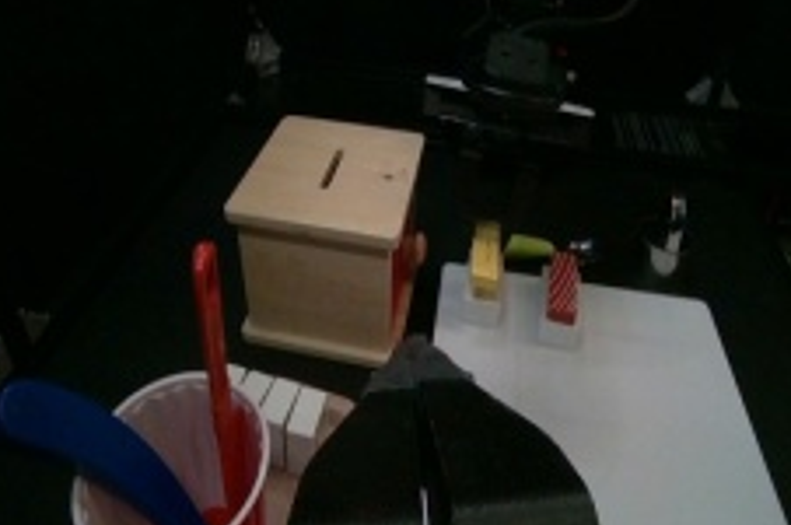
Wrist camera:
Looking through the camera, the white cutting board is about 463 mm away.
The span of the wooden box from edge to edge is 169 mm.
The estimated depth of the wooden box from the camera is 459 mm.
